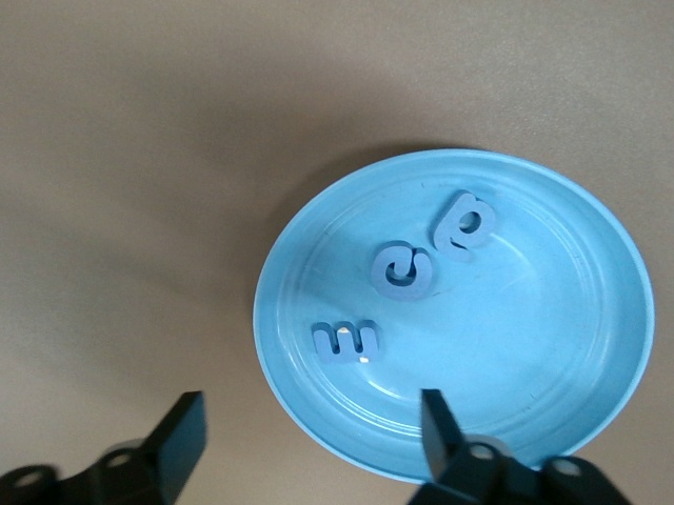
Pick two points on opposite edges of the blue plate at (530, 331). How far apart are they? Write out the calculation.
Actual span ≈ 19.2 cm
Edge pixels: (255, 338), (650, 285)
Apparent span = √((650 − 255)² + (338 − 285)²) = 399 px
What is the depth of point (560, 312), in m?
0.213
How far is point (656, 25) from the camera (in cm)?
16.8
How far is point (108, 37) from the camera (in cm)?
19.9
